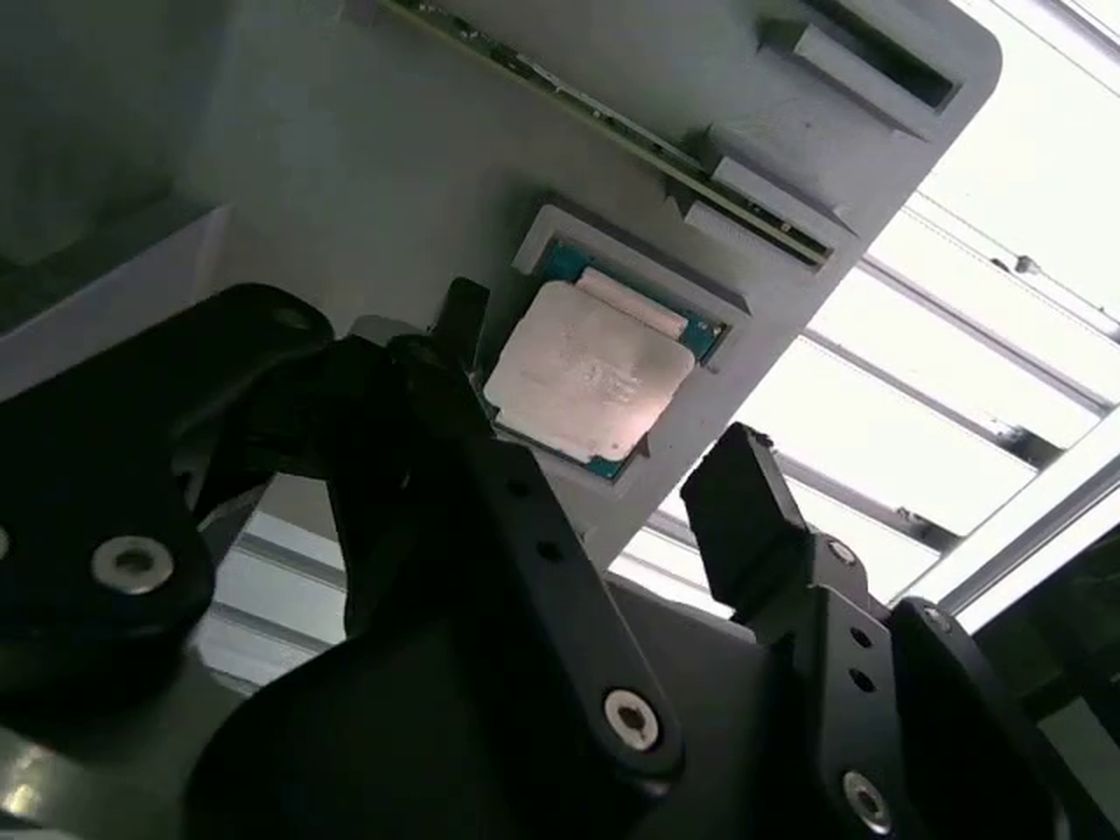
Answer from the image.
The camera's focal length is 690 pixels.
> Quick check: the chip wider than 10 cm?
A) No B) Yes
A
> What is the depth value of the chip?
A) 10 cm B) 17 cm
B
